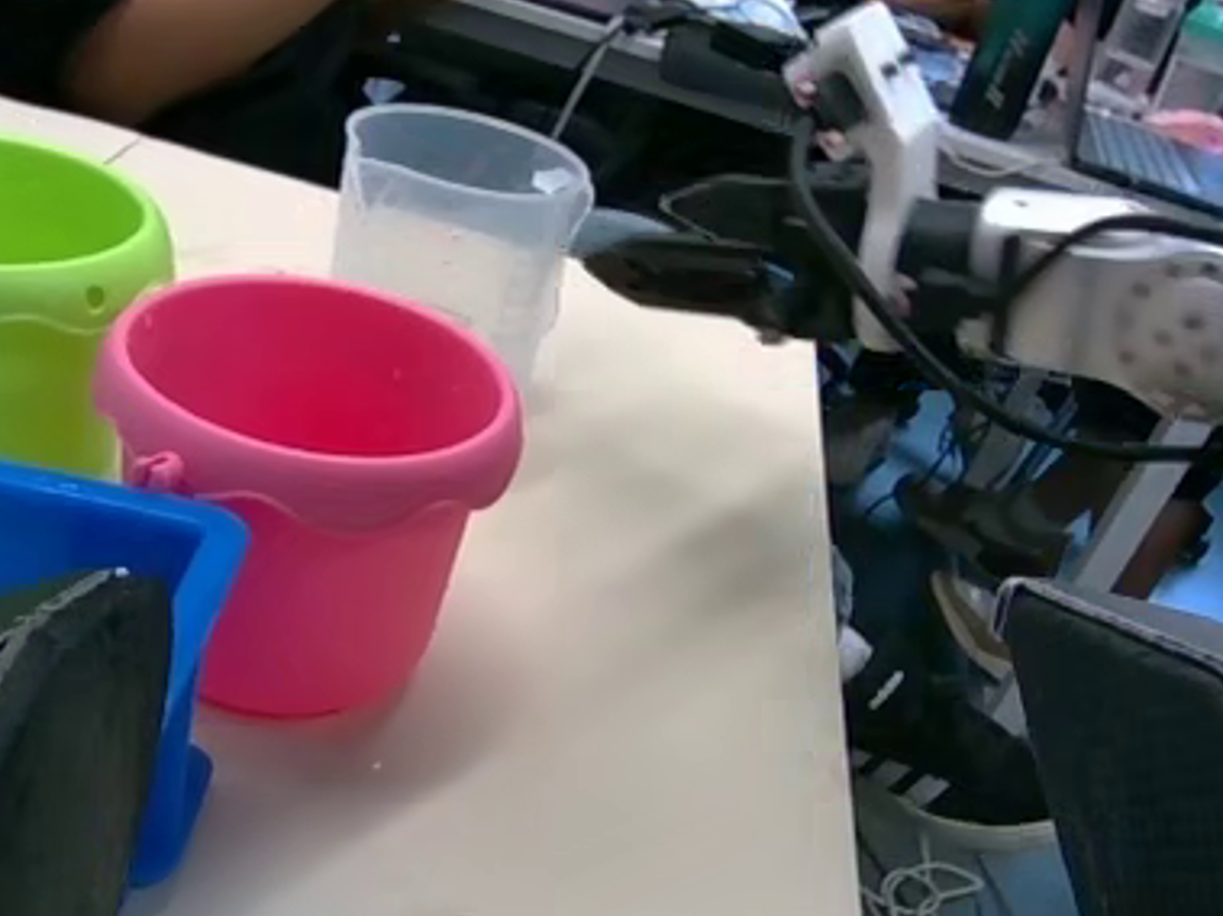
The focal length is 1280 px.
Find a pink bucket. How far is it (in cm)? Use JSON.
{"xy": [321, 408], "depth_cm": 37.9}
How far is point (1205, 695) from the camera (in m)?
0.074
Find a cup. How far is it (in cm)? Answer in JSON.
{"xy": [466, 208], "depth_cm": 43.7}
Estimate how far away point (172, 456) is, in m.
0.290
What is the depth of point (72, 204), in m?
0.394
